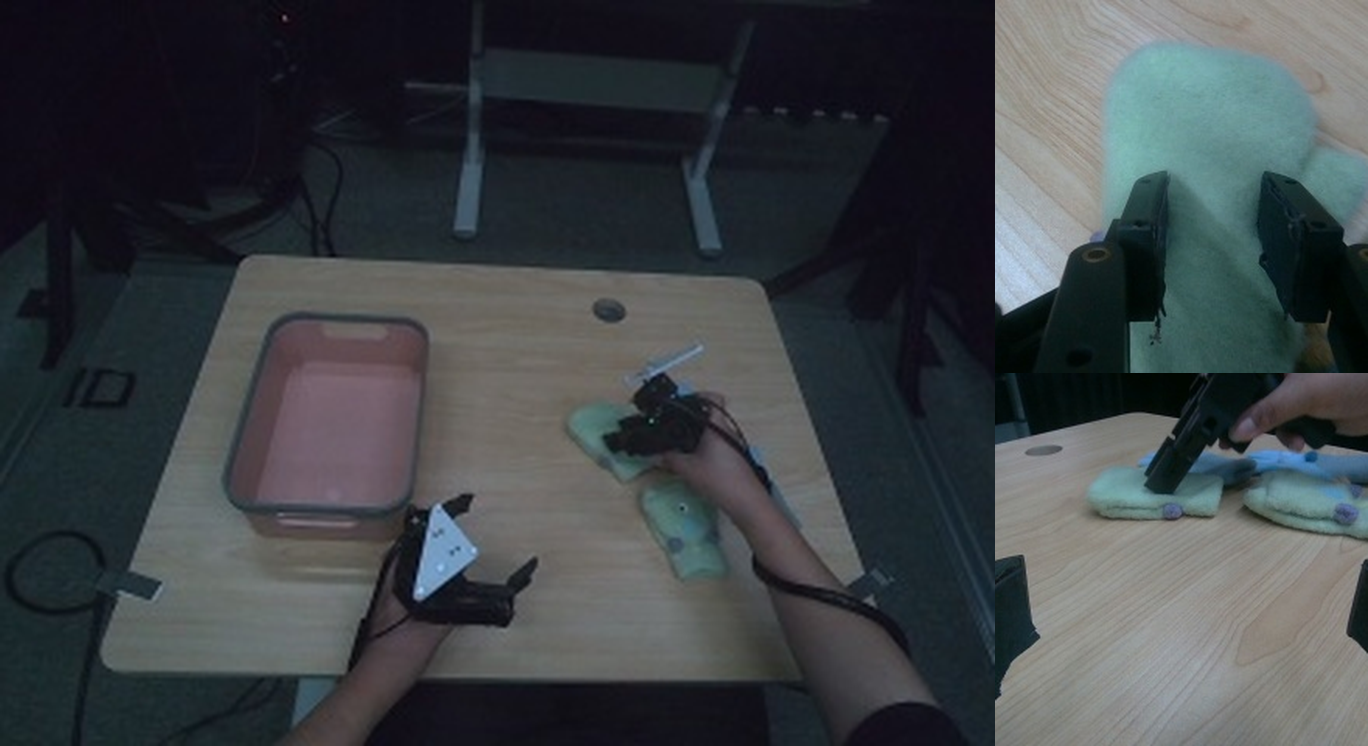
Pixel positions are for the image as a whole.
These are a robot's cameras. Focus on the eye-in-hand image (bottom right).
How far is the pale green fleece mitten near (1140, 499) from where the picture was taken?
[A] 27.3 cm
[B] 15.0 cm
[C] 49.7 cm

A

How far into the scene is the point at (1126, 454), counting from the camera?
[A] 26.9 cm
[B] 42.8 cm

B

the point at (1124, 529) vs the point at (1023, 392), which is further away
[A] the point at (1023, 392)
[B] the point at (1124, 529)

A

